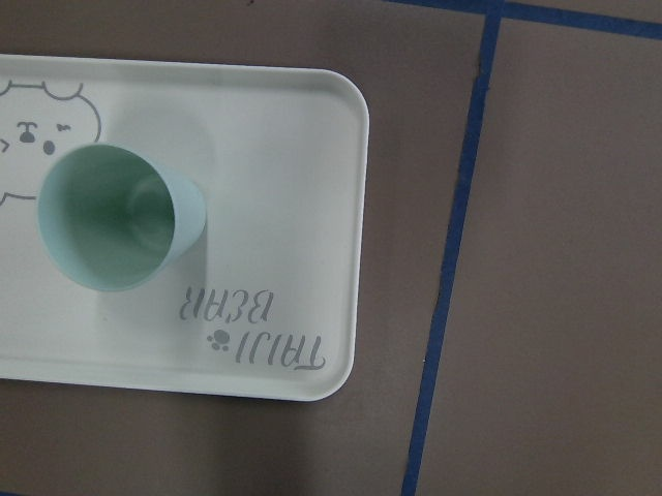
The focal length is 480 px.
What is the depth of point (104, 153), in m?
0.272
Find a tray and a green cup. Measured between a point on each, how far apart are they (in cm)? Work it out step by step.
Tray: at (251, 315), depth ≈ 33.7 cm
Green cup: at (118, 214), depth ≈ 31.9 cm
Difference in the image plane ≈ 11.1 cm
Depth difference = 33.7 − 31.9 = 1.8 cm
Total distance = √(difference in the image plane² + depth difference²) = √(11.1² + 1.8²) = 11.2 cm
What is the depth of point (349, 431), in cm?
34.5
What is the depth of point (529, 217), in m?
0.324
